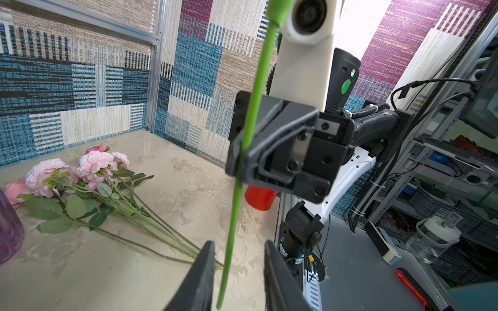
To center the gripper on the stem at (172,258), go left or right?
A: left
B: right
A
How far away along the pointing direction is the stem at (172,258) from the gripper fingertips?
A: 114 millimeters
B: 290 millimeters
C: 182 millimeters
C
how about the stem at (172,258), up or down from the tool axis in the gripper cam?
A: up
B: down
B
